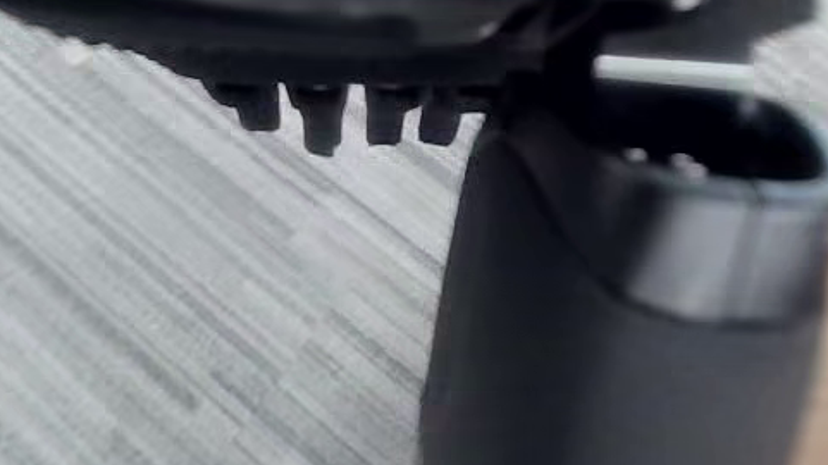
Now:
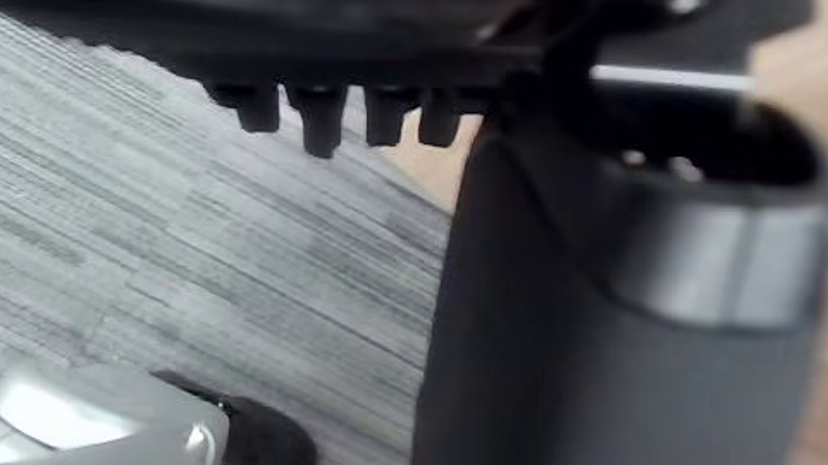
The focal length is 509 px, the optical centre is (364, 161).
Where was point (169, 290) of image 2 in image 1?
[273, 455]
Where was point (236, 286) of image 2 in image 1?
[340, 462]
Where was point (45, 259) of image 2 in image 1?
[164, 399]
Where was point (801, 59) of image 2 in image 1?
out of view
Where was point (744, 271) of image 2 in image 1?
moved
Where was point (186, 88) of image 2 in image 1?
[318, 231]
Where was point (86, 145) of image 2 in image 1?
[220, 281]
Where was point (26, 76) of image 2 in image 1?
[179, 206]
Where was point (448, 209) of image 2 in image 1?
hidden
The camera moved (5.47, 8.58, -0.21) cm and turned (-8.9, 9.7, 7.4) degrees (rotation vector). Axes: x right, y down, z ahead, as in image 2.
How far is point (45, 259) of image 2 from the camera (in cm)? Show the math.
In image 1: (164, 399)
Lens distortion: small
With the camera's turn undone = (164, 399) rotated by (8.9, -9.7, -7.4) degrees = (103, 352)
Shift in y = 352 - 259 = 93 px
Pixels from centre = 352 - 161 = 191 px
Depth = (focal length * move down - pixels from centre * move ahead) / shift = (509 * 8.58 - 191 * (-0.21)) / 93 = (4367.22 - (-40.11)) / 93 = 4407.33 / 93 = 47.4 cm
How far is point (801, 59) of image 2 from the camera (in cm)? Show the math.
In image 1: out of view, so can't triangulate
Estimated depth ≈ 26.3 cm
